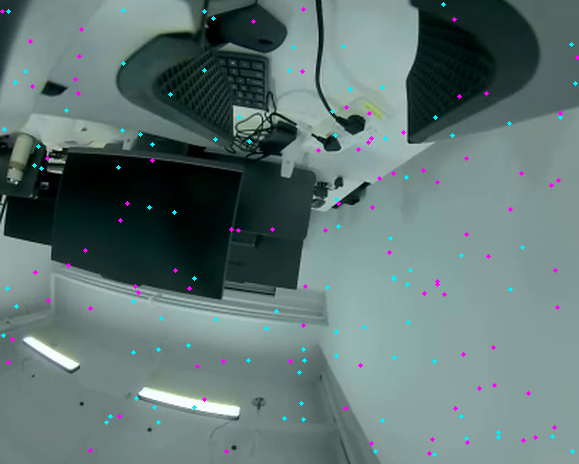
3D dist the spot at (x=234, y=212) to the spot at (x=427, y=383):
1.317 m
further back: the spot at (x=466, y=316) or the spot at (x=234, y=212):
the spot at (x=466, y=316)
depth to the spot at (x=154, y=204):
0.478 m
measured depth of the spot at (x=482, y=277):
0.727 m
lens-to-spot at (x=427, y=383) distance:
0.887 m
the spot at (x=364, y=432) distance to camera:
1.333 m
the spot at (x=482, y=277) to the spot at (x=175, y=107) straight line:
1.139 m
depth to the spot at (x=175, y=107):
0.057 m
